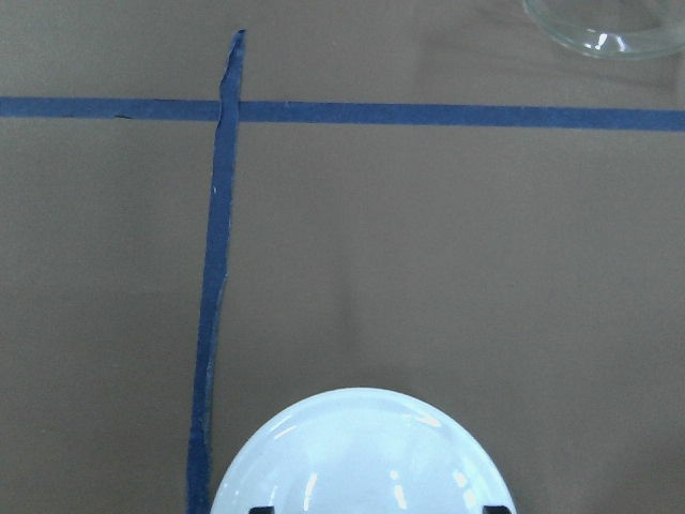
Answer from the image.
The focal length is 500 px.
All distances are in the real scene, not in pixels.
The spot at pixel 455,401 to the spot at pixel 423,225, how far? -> Approx. 7.1 cm.
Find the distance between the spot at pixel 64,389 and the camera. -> Approx. 19.6 cm.
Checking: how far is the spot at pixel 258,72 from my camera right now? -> Approx. 22.1 cm.
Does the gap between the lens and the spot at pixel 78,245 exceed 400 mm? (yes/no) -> No.
